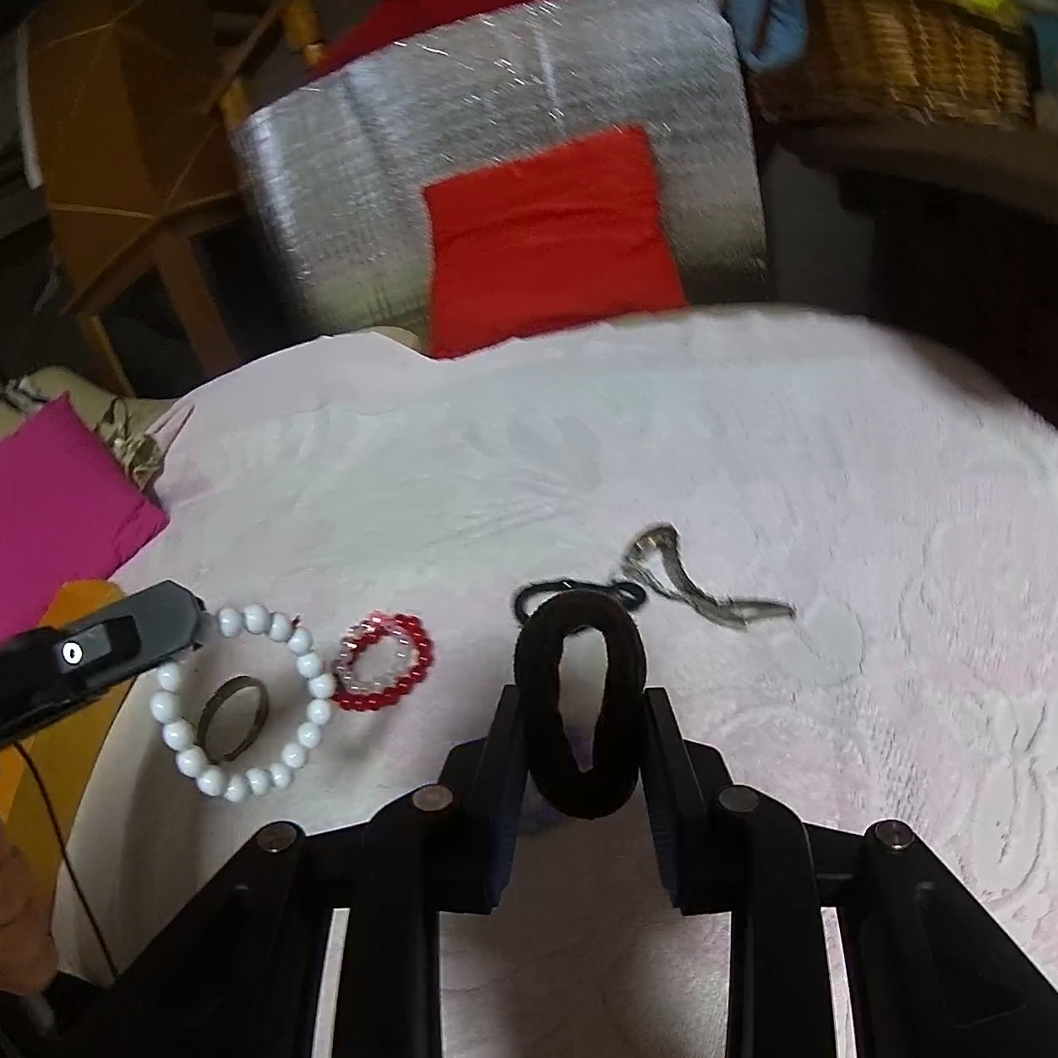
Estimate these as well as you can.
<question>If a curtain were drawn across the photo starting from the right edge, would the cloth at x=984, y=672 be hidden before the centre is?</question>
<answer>yes</answer>
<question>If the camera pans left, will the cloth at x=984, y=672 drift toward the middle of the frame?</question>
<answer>no</answer>
